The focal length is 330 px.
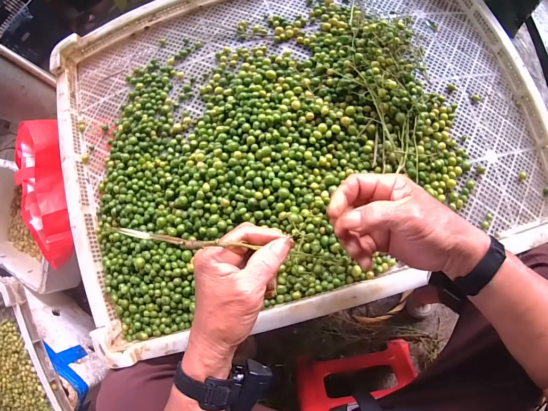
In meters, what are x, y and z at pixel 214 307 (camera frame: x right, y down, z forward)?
(-0.052, 0.088, 0.271)

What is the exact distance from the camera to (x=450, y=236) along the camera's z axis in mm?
263

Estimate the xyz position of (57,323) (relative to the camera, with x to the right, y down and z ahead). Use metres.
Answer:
(-0.603, 0.294, 0.713)

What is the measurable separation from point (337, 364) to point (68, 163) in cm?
71.8

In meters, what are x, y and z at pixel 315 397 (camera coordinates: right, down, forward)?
(0.087, 0.388, 0.579)

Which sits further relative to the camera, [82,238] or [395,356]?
[395,356]

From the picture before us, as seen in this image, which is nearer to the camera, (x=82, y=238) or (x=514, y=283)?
(x=514, y=283)

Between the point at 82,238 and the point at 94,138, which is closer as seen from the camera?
the point at 82,238

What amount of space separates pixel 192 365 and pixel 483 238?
0.308 meters

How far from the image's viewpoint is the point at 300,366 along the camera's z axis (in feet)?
2.498

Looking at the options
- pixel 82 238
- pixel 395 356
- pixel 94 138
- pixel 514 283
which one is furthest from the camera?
pixel 395 356

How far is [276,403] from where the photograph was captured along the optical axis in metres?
0.762

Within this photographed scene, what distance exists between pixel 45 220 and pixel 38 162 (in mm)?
120

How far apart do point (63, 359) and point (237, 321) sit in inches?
25.15

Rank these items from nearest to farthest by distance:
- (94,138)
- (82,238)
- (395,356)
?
(82,238) < (94,138) < (395,356)

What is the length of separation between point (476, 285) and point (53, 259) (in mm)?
757

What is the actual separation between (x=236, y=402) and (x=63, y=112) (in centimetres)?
53.6

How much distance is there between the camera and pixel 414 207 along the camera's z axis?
0.858ft

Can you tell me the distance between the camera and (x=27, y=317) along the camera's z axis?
1.840 ft

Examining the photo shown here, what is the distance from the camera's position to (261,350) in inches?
31.07

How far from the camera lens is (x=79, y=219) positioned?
44.8 cm

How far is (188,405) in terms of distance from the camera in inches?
10.55

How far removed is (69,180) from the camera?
0.454 m
